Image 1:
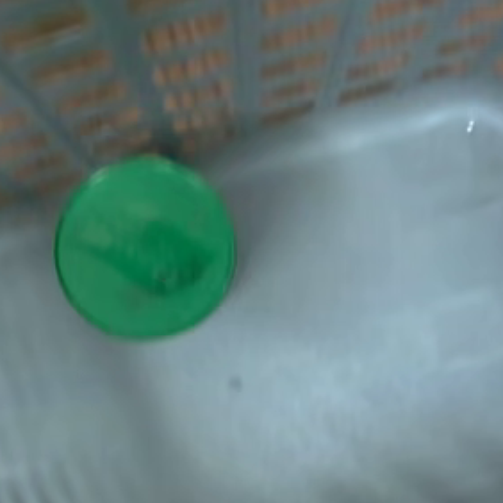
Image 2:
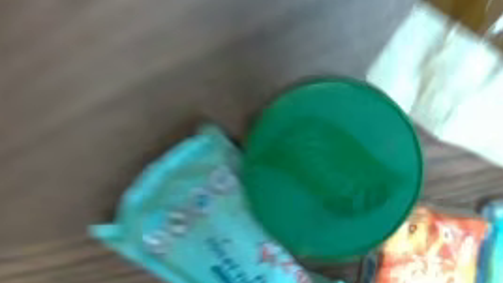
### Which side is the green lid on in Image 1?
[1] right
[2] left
2

